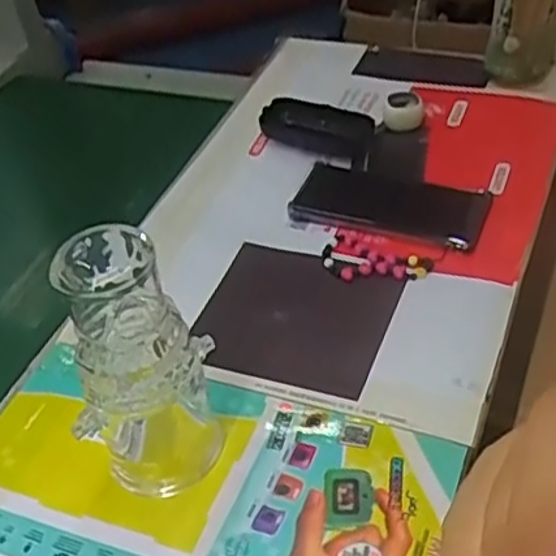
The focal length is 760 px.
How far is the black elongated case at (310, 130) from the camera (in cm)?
72.6
